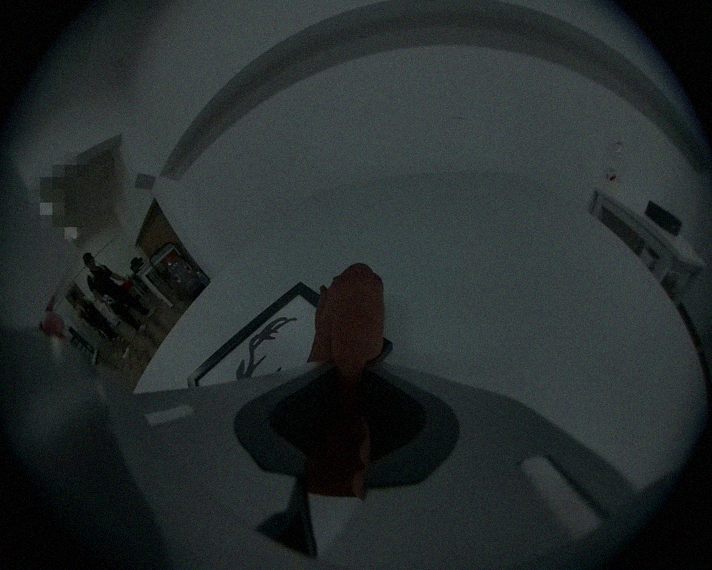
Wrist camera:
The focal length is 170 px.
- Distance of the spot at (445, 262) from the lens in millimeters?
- Roughly 217mm.
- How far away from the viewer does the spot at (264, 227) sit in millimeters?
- I'd estimate 1128mm.
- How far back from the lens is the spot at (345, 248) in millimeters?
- Roughly 298mm.
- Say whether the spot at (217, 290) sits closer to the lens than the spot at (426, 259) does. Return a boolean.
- False
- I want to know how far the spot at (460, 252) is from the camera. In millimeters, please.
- Somewhere near 224mm.
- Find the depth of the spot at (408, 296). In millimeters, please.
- 191mm.
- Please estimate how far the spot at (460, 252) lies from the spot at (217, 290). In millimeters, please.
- The distance is about 471mm.
